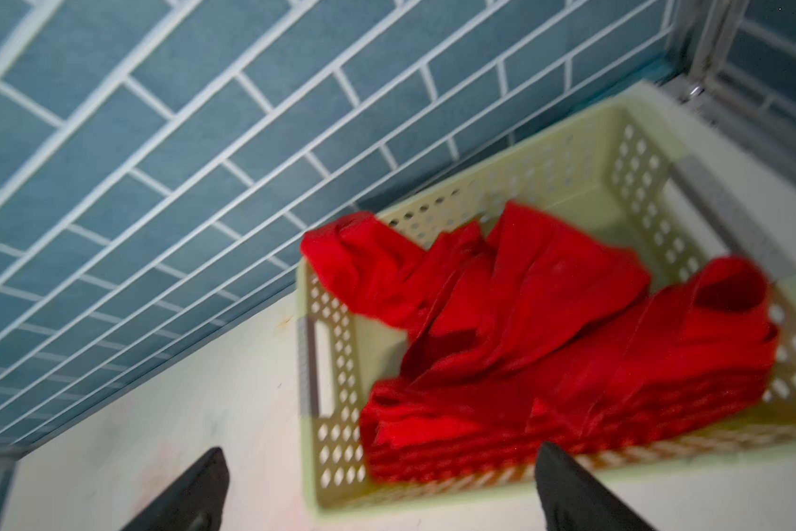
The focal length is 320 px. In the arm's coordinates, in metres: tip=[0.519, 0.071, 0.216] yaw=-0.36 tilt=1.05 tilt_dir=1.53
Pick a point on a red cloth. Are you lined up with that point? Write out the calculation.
Red cloth: pixel (546, 352)
Where the gripper would land if lowered vertically: (480, 459)
Gap right in the image ≈ 0.054 m
Gap up in the image ≈ 0.053 m
Image right, in the arm's axes = (cos(yaw), sin(yaw)) = (cos(-0.36), sin(-0.36)) = (0.936, -0.352)
Image up, in the arm's axes = (-sin(yaw), cos(yaw)) = (0.352, 0.936)
Move = gap right × image right + gap up × image up = 0.054 × (0.936, -0.352) + 0.053 × (0.352, 0.936) = (0.069, 0.031) m
Goal = tip + move = (0.519, 0.071) + (0.069, 0.031) = (0.588, 0.102) m
Length of the move = √(0.069² + 0.031²) = 0.076 m
Lined up (within 0.02 m)? 0.076 ≥ 0.02, so no
